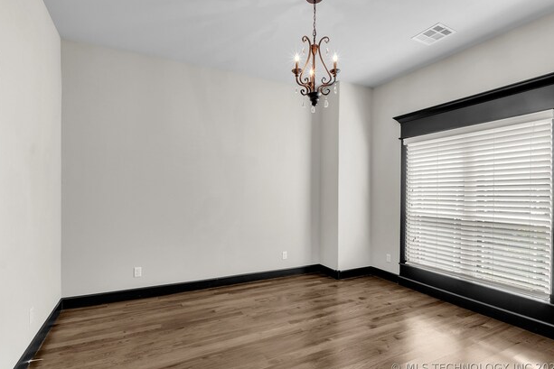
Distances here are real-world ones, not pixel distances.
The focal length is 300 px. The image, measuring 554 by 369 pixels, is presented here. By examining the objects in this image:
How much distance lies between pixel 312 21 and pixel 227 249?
9.79 ft

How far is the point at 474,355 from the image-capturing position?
2.46 m

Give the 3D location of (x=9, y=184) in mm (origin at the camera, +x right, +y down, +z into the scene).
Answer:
(-1783, 0, 2005)

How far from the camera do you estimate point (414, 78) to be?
4.17 m

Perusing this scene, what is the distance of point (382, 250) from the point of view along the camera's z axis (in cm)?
467

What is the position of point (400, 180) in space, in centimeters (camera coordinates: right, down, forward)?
(179, -5, 435)

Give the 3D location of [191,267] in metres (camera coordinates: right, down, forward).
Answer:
(-1.13, 1.09, 3.95)

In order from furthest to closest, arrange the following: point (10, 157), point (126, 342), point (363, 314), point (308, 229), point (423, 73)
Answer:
point (308, 229) → point (423, 73) → point (363, 314) → point (126, 342) → point (10, 157)

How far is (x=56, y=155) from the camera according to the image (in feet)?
10.2

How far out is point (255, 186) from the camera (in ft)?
14.5

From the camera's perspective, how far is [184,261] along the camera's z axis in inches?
154

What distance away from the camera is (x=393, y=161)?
177 inches

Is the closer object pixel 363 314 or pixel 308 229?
pixel 363 314

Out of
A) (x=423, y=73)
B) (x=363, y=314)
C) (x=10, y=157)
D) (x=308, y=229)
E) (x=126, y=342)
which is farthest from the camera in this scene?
(x=308, y=229)

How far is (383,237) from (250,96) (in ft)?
9.63

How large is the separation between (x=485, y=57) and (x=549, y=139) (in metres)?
1.12

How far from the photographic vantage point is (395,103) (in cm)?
447

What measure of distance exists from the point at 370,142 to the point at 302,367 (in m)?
3.56

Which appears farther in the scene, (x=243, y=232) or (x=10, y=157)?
(x=243, y=232)

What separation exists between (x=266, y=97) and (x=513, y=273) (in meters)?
3.68

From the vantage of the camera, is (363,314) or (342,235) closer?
(363,314)

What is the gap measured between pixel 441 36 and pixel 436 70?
0.74 m

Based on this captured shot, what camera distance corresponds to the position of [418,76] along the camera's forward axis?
4104 mm
